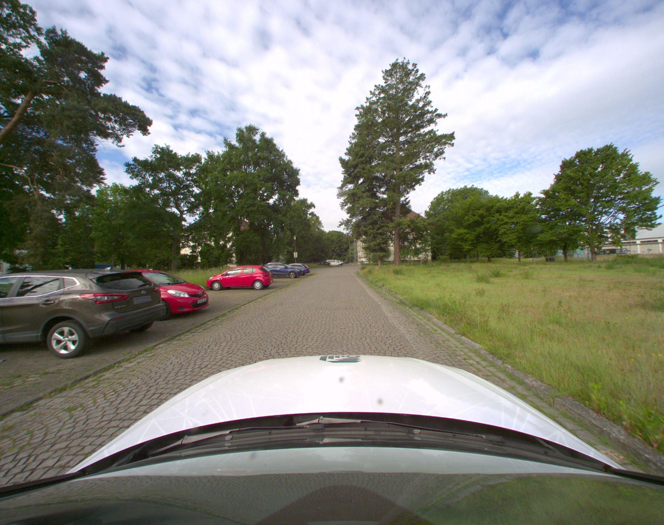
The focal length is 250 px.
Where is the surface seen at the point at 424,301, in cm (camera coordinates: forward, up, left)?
(739, -118, -261)

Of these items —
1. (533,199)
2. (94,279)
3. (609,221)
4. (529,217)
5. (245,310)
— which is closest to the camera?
(94,279)

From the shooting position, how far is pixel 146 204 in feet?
105

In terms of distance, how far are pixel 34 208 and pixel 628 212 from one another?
50.0 m

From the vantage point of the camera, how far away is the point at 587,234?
77.1 ft

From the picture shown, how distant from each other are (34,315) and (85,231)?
54.4 metres

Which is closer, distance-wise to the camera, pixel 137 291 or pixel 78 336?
pixel 78 336

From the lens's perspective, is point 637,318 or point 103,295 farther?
point 637,318

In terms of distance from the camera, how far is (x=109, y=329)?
464cm

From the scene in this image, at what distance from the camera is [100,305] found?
4597 millimetres

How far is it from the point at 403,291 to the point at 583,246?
88.5 feet

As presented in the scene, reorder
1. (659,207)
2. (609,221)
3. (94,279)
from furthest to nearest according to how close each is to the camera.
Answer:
(609,221) > (659,207) > (94,279)

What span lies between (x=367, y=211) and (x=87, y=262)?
48.3 meters

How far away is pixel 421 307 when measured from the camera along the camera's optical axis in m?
7.27

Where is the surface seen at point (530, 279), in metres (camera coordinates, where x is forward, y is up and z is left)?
(13.66, -0.97, -10.68)

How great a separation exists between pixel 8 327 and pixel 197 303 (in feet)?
12.0

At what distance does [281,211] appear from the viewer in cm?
4483

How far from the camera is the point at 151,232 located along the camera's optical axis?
31.0m

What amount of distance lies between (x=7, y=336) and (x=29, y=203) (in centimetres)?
2390

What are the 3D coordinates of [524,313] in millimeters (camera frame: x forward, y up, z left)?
(5928, -1227, -4472)

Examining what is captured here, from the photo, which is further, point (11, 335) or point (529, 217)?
point (529, 217)

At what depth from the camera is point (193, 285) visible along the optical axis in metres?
8.35

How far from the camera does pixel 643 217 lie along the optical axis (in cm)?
2119
